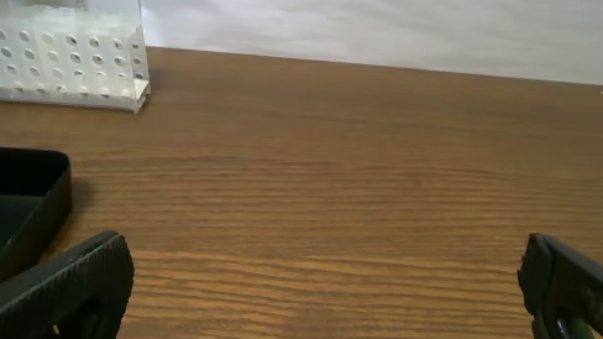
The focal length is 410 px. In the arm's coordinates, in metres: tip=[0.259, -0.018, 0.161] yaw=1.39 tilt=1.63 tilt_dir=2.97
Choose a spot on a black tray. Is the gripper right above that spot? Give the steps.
Black tray: pixel (0, 187)
Where the gripper would land: below the image
Gap right in the image ≈ -0.258 m
Gap up in the image ≈ 0.164 m
Image right, in the arm's axes = (cos(yaw), sin(yaw)) = (cos(1.39), sin(1.39)) = (0.180, 0.984)
Image up, in the arm's axes = (-sin(yaw), cos(yaw)) = (-0.984, 0.180)
Move = gap right × image right + gap up × image up = -0.258 × (0.180, 0.984) + 0.164 × (-0.984, 0.180) = (-0.208, -0.224) m
Goal = tip + move = (0.259, -0.018) + (-0.208, -0.224) = (0.051, -0.242) m
Length of the move = √((-0.208)² + (-0.224)²) = 0.306 m
Lined up (within 0.02 m)? 0.306 ≥ 0.02, so no
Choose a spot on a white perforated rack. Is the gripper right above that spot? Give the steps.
White perforated rack: pixel (47, 55)
Where the gripper would land: below the image
Gap right in the image ≈ -0.300 m
Gap up in the image ≈ 0.304 m
Image right, in the arm's axes = (cos(yaw), sin(yaw)) = (cos(1.39), sin(1.39)) = (0.180, 0.984)
Image up, in the arm's axes = (-sin(yaw), cos(yaw)) = (-0.984, 0.180)
Move = gap right × image right + gap up × image up = -0.300 × (0.180, 0.984) + 0.304 × (-0.984, 0.180) = (-0.353, -0.240) m
Goal = tip + move = (0.259, -0.018) + (-0.353, -0.240) = (-0.094, -0.258) m
Length of the move = √((-0.353)² + (-0.240)²) = 0.427 m
Lined up (within 0.02 m)? 0.427 ≥ 0.02, so no
